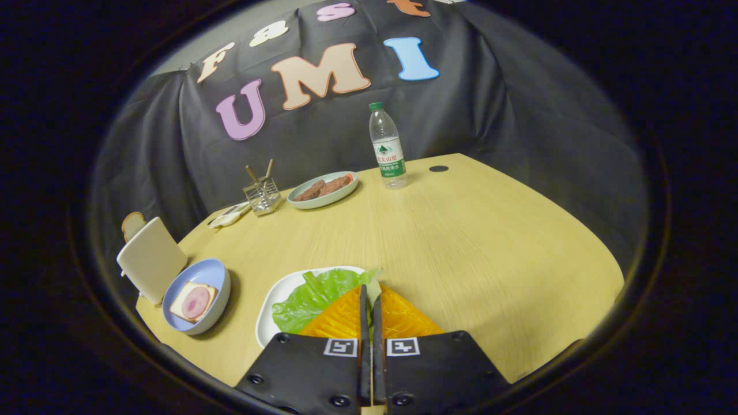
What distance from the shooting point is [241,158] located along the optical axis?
0.761 metres

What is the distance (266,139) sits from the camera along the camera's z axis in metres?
0.728

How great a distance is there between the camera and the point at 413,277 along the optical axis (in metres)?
0.210

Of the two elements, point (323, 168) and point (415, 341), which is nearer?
point (415, 341)

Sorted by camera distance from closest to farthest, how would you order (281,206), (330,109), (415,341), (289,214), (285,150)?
(415,341) < (289,214) < (281,206) < (330,109) < (285,150)

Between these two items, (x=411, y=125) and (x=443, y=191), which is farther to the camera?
(x=411, y=125)

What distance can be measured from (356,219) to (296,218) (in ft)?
0.569

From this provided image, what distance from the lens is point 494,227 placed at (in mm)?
245

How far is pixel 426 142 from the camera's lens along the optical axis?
2.209 ft

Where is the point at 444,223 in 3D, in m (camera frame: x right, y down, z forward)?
(0.113, 0.017, 0.290)

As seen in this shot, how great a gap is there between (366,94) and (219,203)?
3.360 feet

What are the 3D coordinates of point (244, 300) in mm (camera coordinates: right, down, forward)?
(-207, 157, 219)

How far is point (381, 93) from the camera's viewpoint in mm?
626

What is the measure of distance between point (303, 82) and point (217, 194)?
830mm

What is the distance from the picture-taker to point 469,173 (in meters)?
0.450

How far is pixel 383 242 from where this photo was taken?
287 millimetres

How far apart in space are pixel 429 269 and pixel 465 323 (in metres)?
0.092

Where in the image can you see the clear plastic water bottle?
(388, 147)
